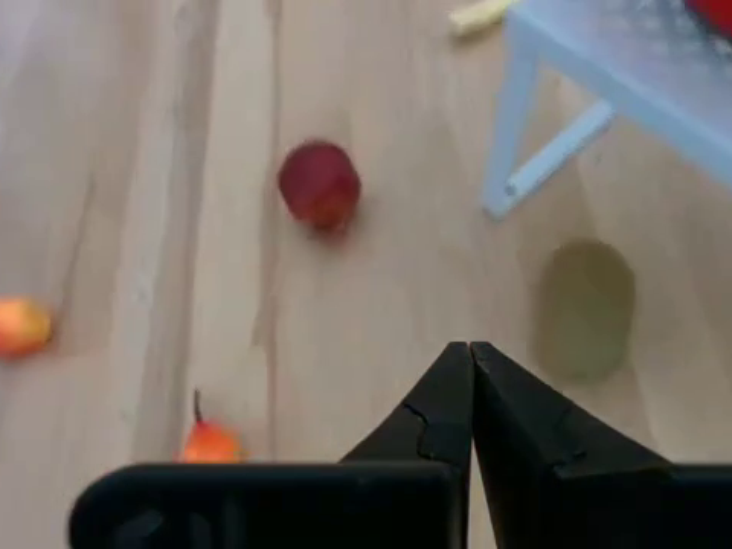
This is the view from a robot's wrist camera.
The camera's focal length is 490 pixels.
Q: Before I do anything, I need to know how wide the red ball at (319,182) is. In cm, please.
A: 4.4 cm
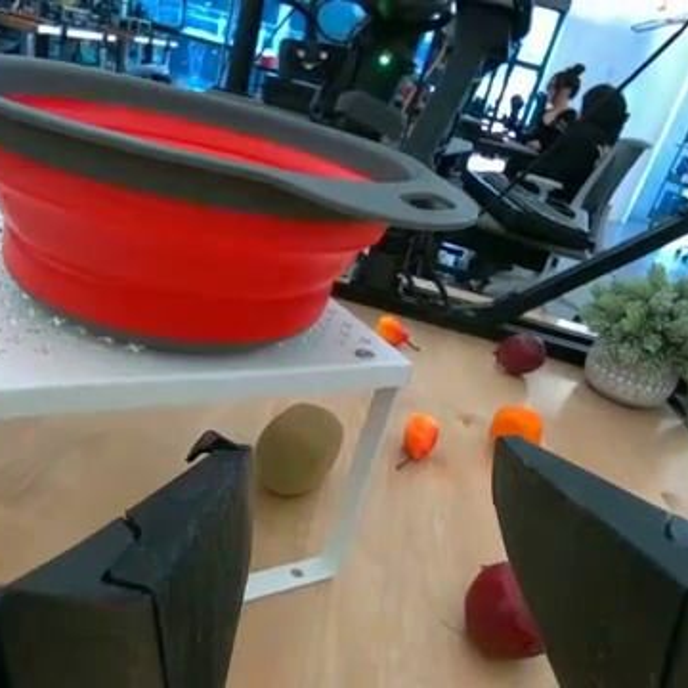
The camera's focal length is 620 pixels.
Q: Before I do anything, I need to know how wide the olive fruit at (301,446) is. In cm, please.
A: 4.9 cm
